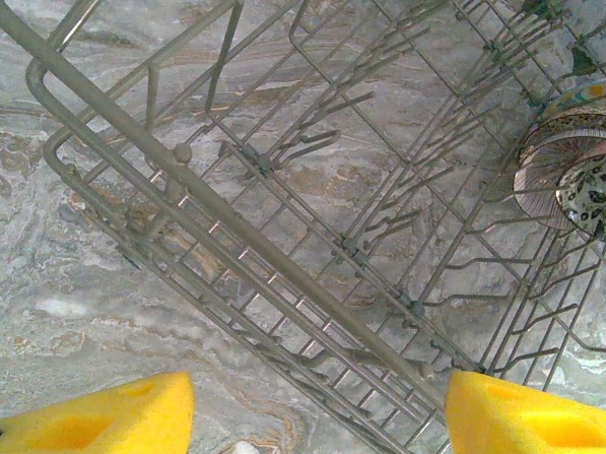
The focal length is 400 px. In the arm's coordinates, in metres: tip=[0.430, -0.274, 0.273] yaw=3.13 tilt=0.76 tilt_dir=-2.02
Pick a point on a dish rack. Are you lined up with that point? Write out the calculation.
Dish rack: at (363, 305)
Where the gripper would land if it went straight down: (204, 352)
Gap right in the image ~ 0.145 m
Gap up in the image ~ 0.043 m
Image right, in the arm's axes = (cos(yaw), sin(yaw)) = (cos(3.13), sin(3.13)) = (-1.000, 0.012)
Image up, in the arm's axes = (-sin(yaw), cos(yaw)) = (-0.012, -1.000)
Move = gap right * image right + gap up * image up = 0.145 * (-1.000, 0.012) + 0.043 * (-0.012, -1.000) = (-0.146, -0.041) m
New position = tip + move = (0.430, -0.274) + (-0.146, -0.041) = (0.284, -0.315) m
Distance to move = sqrt((-0.146)**2 + (-0.041)**2) = 0.152 m
Lined up (within 0.02 m)? 0.152 >= 0.02, so no
